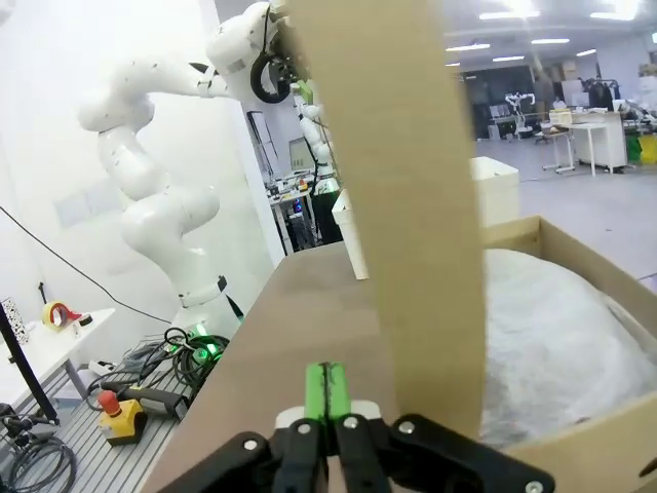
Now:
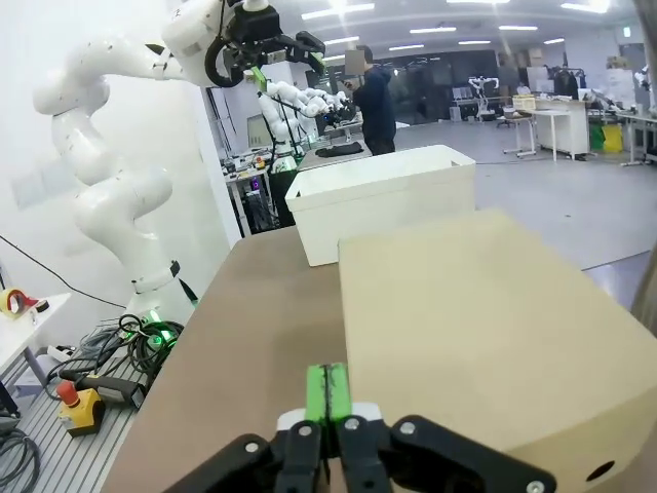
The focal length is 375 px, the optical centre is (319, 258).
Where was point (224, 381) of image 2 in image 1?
[270, 389]
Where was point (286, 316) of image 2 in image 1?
[333, 327]
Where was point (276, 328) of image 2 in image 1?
[323, 338]
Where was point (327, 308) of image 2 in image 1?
[374, 318]
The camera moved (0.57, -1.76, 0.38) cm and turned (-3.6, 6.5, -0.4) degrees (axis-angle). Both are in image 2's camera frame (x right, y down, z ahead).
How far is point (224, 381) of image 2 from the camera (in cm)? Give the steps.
Same point in image 1: (270, 389)
Lens distortion: too large to triangulate
Estimated depth ≈ 41.7 cm
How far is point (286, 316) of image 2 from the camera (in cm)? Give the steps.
Same point in image 1: (333, 327)
Lens distortion: small
With the camera's turn undone = (333, 327) rotated by (3.6, -6.5, 0.4) degrees = (290, 303)
Disparity in y = 303 - 316 = -13 px
Pixels from centre = 303 - 258 = 45 px
Depth = (focal length * move down - pixels from centre * move ahead) / disparity = (375 * (-1.76) - 45 * 0.38) / (-13) = (-660 - 17.1) / (-13) = -677.1 / (-13) = 52.1 cm
